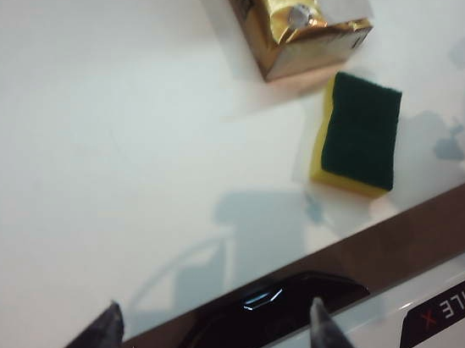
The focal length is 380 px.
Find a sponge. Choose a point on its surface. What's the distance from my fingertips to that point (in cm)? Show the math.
Where the fingertips would meet: at (216, 318), depth ≈ 9.5 cm
Sponge: at (354, 146), depth ≈ 34.7 cm
Forward = object depth - fingertip depth = 34.7 - 9.5 = 25.2 cm
Right of the fingertips ≈ 10.0 cm
Down from the fingertips ≈ -5.4 cm
Straight-line distance = √(forward² + right² + down²) = √(25.2² + 10.0² + (-5.4)²) = 27.6 cm
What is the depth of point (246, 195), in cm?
33.9
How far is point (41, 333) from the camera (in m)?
0.27
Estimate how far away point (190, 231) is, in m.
0.32
